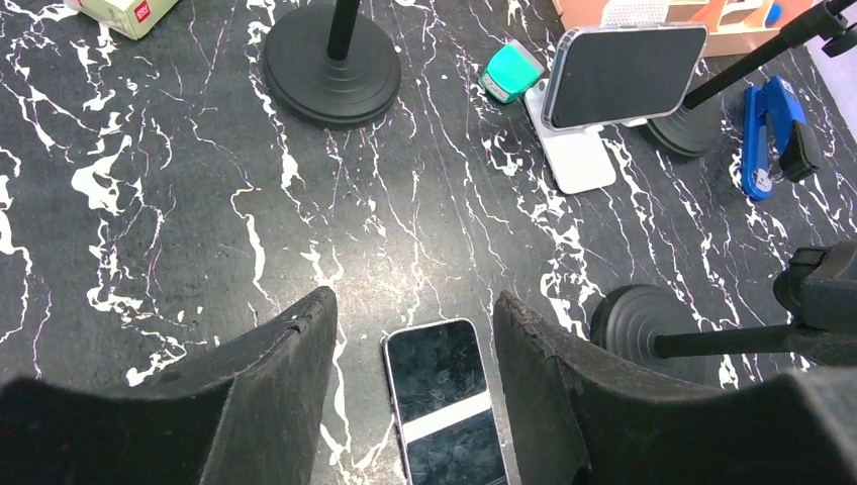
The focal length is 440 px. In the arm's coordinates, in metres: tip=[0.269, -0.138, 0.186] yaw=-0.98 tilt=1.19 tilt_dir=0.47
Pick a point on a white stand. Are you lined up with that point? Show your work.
White stand: pixel (575, 152)
Where the gripper would land if lowered vertically: (341, 340)
Gap right in the picture ≈ 0.208 m
Gap up in the picture ≈ 0.179 m
Picture right, in the arm's axes = (cos(yaw), sin(yaw)) = (cos(-0.98), sin(-0.98)) = (0.557, -0.830)
Picture up, in the arm's axes = (-sin(yaw), cos(yaw)) = (0.830, 0.557)
Move = gap right × picture right + gap up × picture up = 0.208 × (0.557, -0.830) + 0.179 × (0.830, 0.557) = (0.264, -0.073) m
New position = tip + move = (0.269, -0.138) + (0.264, -0.073) = (0.533, -0.211) m
Distance to move = √(0.264² + (-0.073)²) = 0.274 m
Lined up (within 0.02 m)? 0.274 ≥ 0.02, so no
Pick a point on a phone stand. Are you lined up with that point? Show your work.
Phone stand: pixel (331, 68)
Where the gripper would land if lowered vertically: (341, 340)
Gap right in the picture ≈ -0.022 m
Gap up in the picture ≈ 0.209 m
Picture right, in the arm's axes = (cos(yaw), sin(yaw)) = (cos(-0.98), sin(-0.98)) = (0.557, -0.830)
Picture up, in the arm's axes = (-sin(yaw), cos(yaw)) = (0.830, 0.557)
Move = gap right × picture right + gap up × picture up = -0.022 × (0.557, -0.830) + 0.209 × (0.830, 0.557) = (0.161, 0.135) m
New position = tip + move = (0.269, -0.138) + (0.161, 0.135) = (0.430, -0.003) m
Distance to move = √(0.161² + 0.135²) = 0.210 m
Lined up (within 0.02 m)? 0.210 ≥ 0.02, so no
